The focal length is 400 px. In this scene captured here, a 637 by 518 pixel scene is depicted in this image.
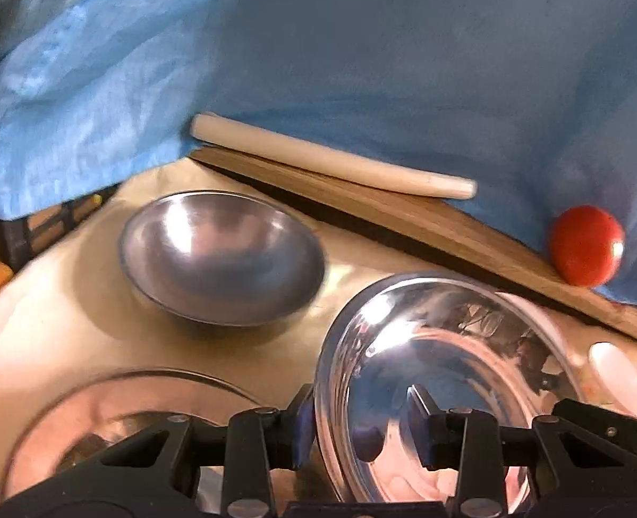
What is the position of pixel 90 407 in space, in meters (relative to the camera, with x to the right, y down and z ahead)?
(-0.112, 0.067, 0.159)

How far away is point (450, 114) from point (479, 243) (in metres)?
0.112

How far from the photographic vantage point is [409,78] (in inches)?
11.31

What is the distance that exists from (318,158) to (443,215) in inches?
4.40

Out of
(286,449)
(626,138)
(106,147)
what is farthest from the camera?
(626,138)

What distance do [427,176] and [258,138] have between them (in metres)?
0.137

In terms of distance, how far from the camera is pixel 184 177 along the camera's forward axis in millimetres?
301

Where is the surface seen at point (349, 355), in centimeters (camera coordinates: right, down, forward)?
(1.2, 3.8, 15.4)

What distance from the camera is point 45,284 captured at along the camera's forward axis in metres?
0.193

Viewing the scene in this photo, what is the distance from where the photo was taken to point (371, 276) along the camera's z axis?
0.322 metres

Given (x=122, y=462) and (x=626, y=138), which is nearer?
(x=122, y=462)

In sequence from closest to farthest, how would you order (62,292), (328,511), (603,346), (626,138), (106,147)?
(328,511), (62,292), (106,147), (626,138), (603,346)

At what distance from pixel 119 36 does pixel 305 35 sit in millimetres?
146

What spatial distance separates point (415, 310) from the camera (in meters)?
0.186

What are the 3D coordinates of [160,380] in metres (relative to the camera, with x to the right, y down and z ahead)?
(-0.077, 0.056, 0.174)

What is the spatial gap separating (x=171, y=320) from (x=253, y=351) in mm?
55

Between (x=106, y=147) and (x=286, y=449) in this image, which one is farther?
(x=106, y=147)

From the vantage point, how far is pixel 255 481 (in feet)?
0.217

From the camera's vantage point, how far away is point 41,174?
186 mm

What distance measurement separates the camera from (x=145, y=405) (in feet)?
0.539

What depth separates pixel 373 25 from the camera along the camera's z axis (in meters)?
0.261

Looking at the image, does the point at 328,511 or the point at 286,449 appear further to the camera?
the point at 286,449

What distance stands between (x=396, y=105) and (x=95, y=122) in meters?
0.225
